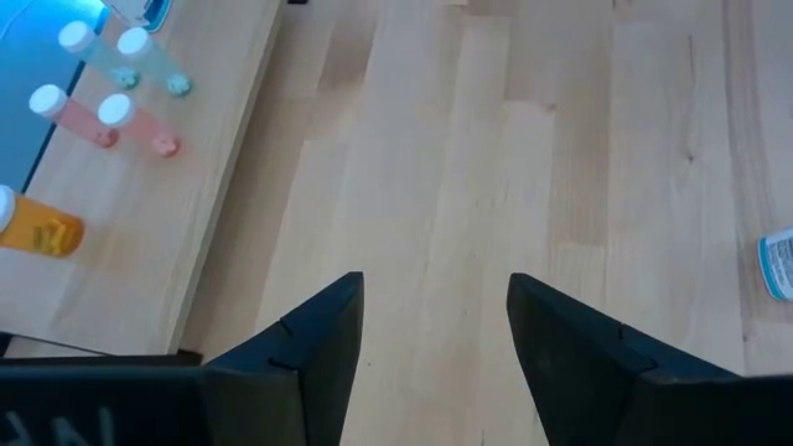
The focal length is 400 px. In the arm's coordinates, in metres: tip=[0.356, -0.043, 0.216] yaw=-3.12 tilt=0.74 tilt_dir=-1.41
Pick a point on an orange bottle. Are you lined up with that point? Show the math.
Orange bottle: at (42, 231)
Spot straight below the gripper: (449, 357)
Offset right in the picture ≈ -0.322 m
Offset up in the picture ≈ 0.095 m
Picture right, in the arm's axes = (cos(yaw), sin(yaw)) = (cos(-3.12), sin(-3.12)) = (-1.000, -0.022)
Picture up, in the arm's axes = (-sin(yaw), cos(yaw)) = (0.022, -1.000)
Move = offset right * picture right + offset up * picture up = -0.322 * (-1.000, -0.022) + 0.095 * (0.022, -1.000) = (0.324, -0.088) m
New position = tip + move = (0.356, -0.043) + (0.324, -0.088) = (0.680, -0.131) m
Length of the move = sqrt(0.324^2 + (-0.088)^2) = 0.336 m
Lined up (within 0.02 m)? 0.336 >= 0.02, so no
